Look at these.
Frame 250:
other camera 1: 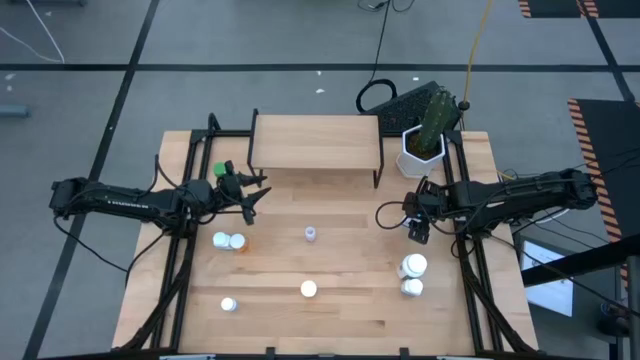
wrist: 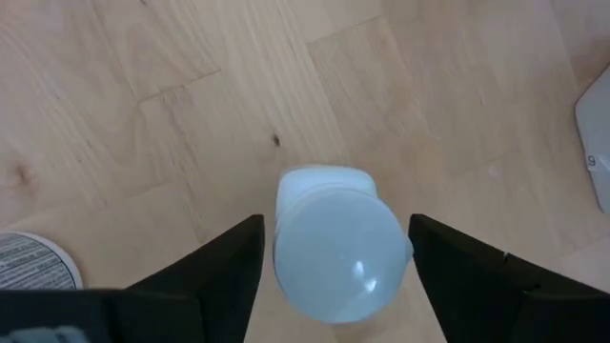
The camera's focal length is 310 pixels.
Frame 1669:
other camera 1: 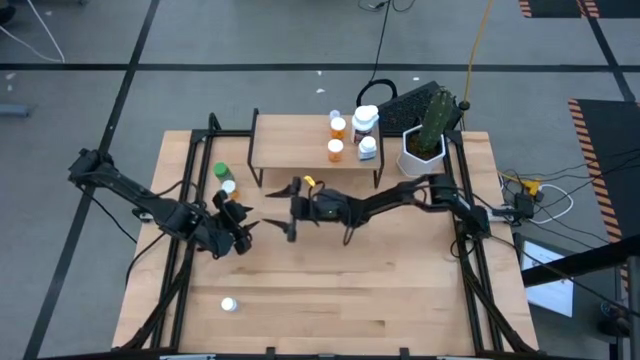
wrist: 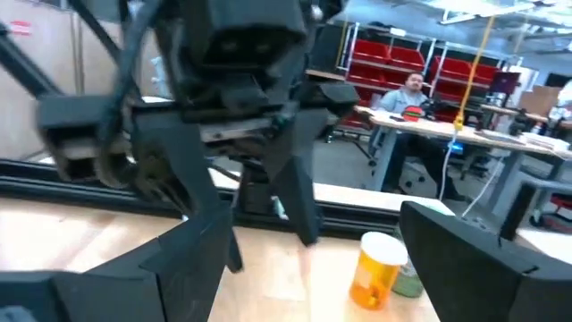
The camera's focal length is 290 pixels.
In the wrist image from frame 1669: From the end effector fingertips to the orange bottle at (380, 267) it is 7.9 inches.
